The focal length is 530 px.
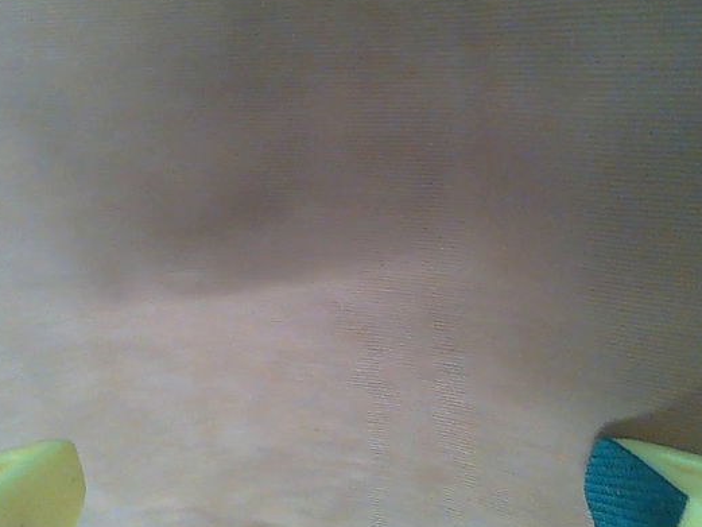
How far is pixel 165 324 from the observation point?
150 millimetres

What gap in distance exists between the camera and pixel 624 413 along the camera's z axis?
113 millimetres

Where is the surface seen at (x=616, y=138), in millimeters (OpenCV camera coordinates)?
(50, -23, 100)

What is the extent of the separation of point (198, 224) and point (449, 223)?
0.211 ft

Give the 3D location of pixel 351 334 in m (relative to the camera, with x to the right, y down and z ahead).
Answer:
(0.000, 0.018, 0.131)

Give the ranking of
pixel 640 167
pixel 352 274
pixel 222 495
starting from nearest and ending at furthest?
pixel 640 167 < pixel 352 274 < pixel 222 495

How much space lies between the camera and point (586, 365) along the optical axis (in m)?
0.113

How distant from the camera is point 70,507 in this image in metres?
0.088

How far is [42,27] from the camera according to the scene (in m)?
0.135

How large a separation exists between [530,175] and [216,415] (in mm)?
107

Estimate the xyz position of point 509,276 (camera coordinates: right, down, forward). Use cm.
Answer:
(3.4, 0.3, 11.4)

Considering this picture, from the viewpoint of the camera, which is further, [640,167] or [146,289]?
[146,289]

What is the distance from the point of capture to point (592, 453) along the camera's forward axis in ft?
0.376

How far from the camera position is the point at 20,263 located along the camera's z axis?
0.161 metres

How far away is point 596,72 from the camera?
0.322ft

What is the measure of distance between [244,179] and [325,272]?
3.0 centimetres

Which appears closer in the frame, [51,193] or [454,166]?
[454,166]

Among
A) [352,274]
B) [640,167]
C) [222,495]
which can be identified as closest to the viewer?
[640,167]

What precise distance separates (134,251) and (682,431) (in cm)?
13.9

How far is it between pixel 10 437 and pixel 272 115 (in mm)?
141

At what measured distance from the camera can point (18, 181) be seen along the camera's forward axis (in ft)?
0.505

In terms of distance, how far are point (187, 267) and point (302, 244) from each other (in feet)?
0.115

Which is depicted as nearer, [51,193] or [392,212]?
[392,212]
